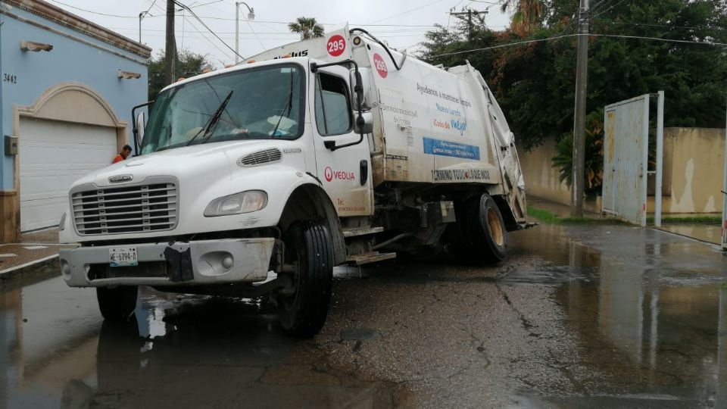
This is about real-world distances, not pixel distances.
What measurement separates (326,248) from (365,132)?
1.43 meters

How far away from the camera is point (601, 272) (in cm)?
931

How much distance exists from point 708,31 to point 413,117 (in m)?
15.8

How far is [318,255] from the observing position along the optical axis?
17.9 feet

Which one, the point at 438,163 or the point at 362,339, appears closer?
the point at 362,339

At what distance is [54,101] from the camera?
1308 cm

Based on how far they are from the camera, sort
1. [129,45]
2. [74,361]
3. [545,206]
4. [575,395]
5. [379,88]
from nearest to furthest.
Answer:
[575,395] < [74,361] < [379,88] < [129,45] < [545,206]

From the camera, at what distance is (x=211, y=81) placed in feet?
21.8

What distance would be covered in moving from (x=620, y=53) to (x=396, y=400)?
56.3 ft

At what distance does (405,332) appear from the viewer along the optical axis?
5.96 meters

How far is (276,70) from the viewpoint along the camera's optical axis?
6.39 meters

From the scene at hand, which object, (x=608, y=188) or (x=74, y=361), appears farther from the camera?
(x=608, y=188)

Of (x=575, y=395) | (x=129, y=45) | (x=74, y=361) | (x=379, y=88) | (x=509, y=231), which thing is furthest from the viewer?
(x=129, y=45)

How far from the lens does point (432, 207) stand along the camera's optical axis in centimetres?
870

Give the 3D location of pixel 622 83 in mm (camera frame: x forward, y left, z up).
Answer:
(19406, -7765, 3616)

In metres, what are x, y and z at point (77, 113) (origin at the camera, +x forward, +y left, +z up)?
(13.87, 6.12, 1.95)

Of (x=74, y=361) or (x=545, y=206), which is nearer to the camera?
(x=74, y=361)

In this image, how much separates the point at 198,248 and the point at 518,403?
2.57 metres

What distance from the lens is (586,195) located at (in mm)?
18719

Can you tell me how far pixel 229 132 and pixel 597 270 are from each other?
5971 millimetres

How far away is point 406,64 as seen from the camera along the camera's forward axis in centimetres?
846

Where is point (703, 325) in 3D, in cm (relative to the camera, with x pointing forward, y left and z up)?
(631, -331, -118)

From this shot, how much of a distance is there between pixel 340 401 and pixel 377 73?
4.37m
